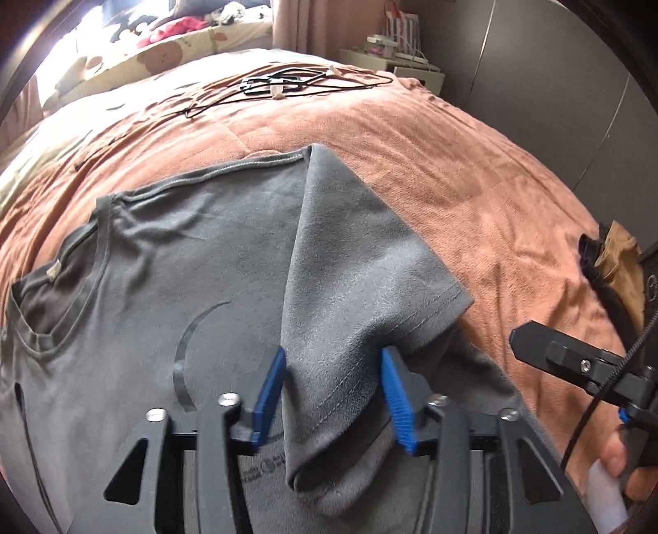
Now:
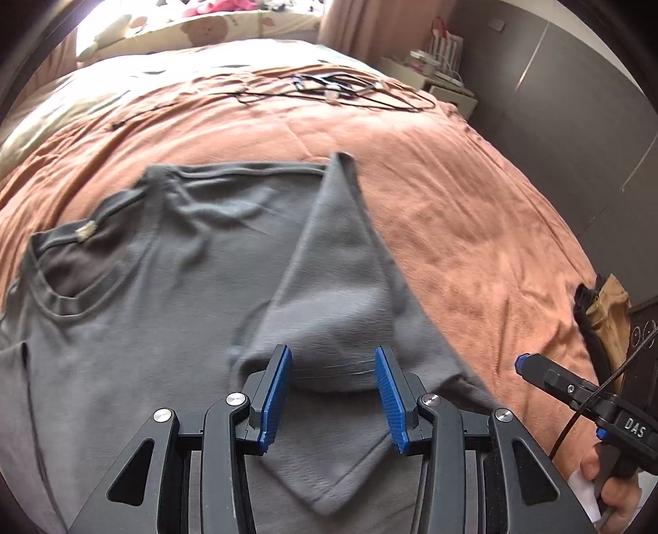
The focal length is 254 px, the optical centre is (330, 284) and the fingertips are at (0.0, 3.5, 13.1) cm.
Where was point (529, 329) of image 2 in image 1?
[531, 294]
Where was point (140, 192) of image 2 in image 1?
[94, 225]
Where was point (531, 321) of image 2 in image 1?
[531, 285]
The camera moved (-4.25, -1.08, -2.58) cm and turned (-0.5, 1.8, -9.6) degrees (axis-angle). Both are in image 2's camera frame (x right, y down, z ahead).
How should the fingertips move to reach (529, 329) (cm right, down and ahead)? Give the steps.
In image 1: (531, 294)
Lens distortion: too large to triangulate
Estimated depth ≈ 19.4 cm
Right of the camera ≈ 20.1 cm
Down from the camera ≈ 4.5 cm
Offset = (right, down, depth) - fingertips = (20.1, 4.5, 19.4) - (0.0, 3.5, 13.1) = (20.1, 1.0, 6.3) cm
Would the fingertips close on that exact spot? no
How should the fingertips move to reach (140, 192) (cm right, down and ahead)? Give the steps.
In image 1: (94, 225)
Lens distortion: too large to triangulate
Estimated depth ≈ 17.9 cm
Right of the camera ≈ -18.0 cm
Down from the camera ≈ -8.7 cm
Offset = (right, down, depth) - fingertips = (-18.0, -8.7, 17.9) - (0.0, 3.5, 13.1) = (-18.0, -12.2, 4.8) cm
Would the fingertips close on that exact spot? no
